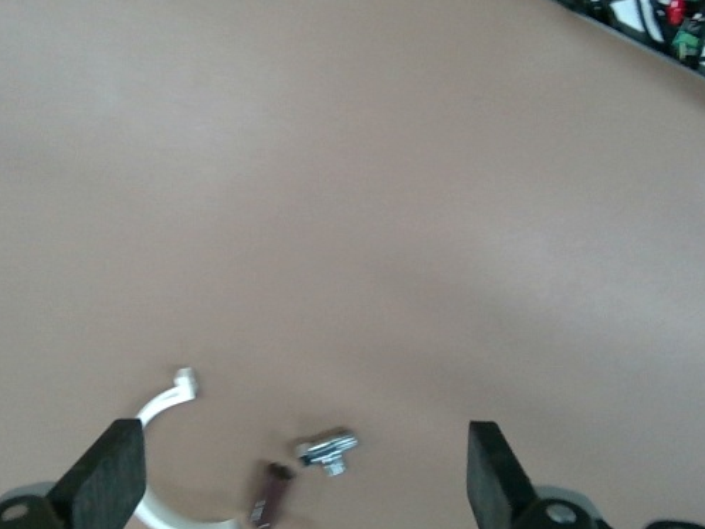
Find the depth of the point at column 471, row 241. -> Depth: 0.566 m.
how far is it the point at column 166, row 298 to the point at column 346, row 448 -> About 0.241 m apart.
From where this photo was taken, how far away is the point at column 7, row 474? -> The depth is 0.572 m.
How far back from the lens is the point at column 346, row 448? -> Looks like 0.575 m.
